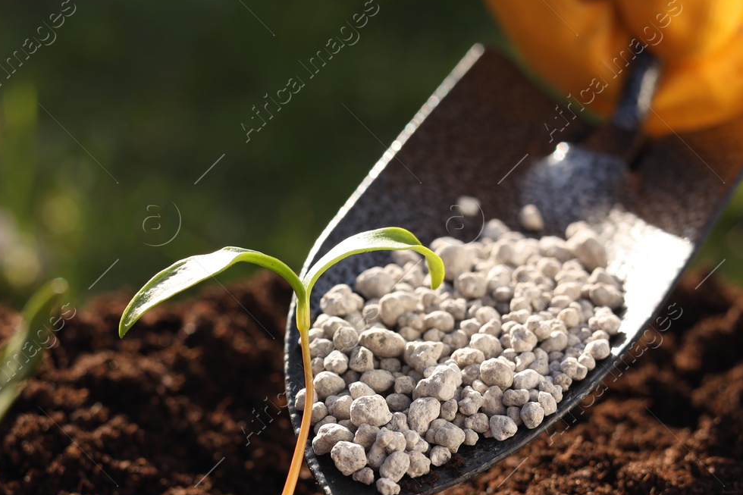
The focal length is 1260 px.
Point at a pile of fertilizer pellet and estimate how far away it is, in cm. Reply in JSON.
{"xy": [456, 348], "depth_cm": 23.4}
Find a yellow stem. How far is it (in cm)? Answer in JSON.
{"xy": [290, 479], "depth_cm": 20.4}
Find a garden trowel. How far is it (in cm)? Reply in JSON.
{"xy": [555, 180], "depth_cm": 27.6}
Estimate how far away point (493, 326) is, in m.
0.23
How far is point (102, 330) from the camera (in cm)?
28.9
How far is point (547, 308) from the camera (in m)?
0.24
